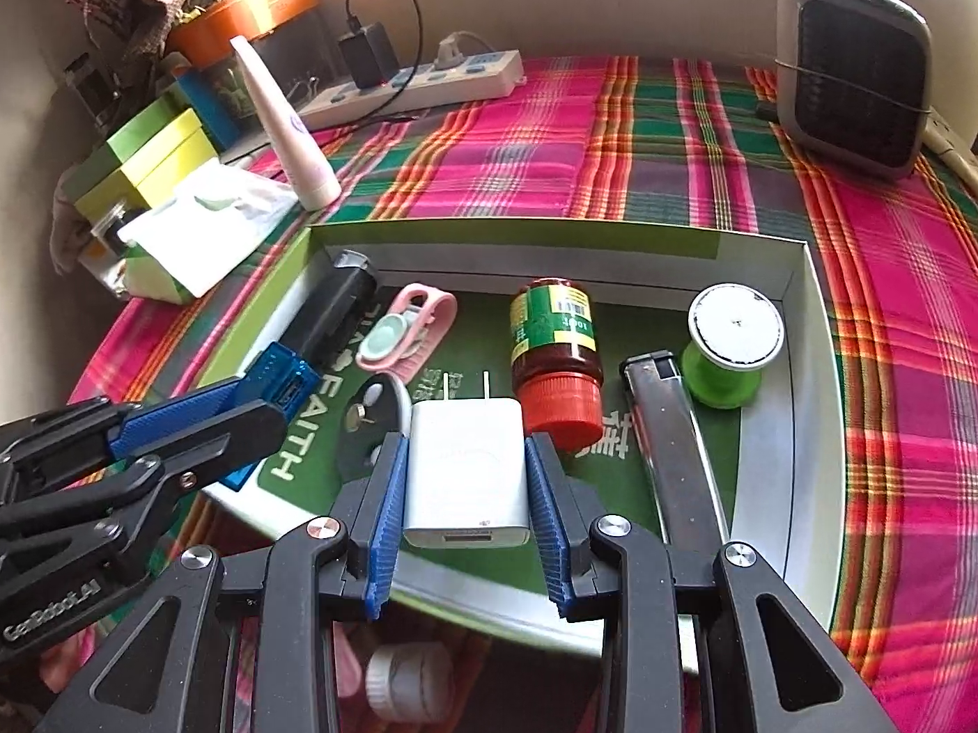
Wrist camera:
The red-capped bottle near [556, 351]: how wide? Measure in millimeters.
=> 30 millimeters
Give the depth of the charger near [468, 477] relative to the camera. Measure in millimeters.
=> 105 millimeters
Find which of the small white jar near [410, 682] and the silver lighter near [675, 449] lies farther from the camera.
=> the silver lighter
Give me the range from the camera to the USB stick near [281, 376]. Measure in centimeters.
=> 14 centimeters
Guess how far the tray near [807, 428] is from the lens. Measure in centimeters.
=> 11 centimeters
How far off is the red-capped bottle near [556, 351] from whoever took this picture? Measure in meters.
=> 0.13 meters
